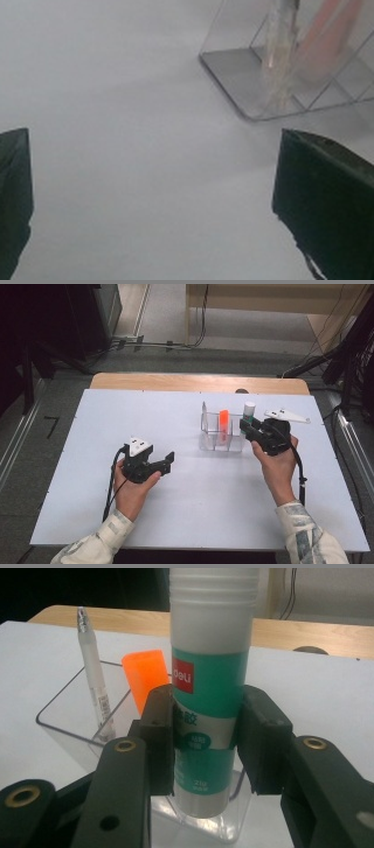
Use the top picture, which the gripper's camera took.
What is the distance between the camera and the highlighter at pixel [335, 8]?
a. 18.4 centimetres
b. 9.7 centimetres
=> a
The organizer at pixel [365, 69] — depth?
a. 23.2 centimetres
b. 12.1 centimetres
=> a
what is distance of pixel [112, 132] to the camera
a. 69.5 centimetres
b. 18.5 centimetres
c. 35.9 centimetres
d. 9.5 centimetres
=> b
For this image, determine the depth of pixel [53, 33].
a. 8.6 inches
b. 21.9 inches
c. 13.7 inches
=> a
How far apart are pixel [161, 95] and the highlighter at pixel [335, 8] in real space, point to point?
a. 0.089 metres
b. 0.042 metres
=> a
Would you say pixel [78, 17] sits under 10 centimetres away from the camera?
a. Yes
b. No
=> b
